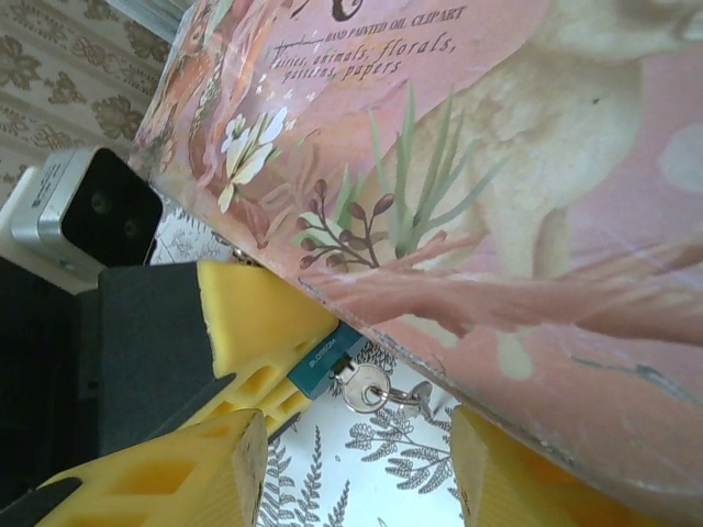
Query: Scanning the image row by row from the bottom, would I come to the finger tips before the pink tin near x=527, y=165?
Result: Yes.
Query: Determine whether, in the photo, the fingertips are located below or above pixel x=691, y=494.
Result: Above.
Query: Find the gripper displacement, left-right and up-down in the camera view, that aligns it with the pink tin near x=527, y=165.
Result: 2.3 centimetres right, then 5.9 centimetres up.
